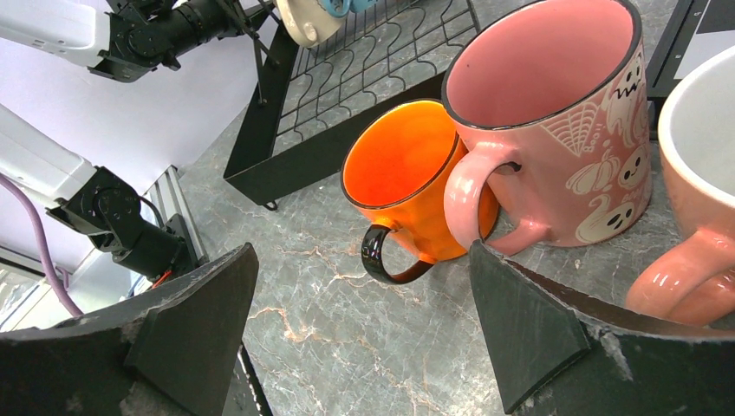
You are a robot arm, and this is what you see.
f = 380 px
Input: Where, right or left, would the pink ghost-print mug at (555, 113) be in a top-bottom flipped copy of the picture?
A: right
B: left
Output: A: right
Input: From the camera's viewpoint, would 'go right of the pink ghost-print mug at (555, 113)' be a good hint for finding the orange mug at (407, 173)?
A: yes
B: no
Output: B: no
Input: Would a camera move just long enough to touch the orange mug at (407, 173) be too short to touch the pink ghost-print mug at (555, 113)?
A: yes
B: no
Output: B: no
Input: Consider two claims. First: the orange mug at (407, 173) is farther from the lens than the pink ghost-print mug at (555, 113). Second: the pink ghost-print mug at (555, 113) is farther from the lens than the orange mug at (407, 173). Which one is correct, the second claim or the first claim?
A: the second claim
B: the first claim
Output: B: the first claim
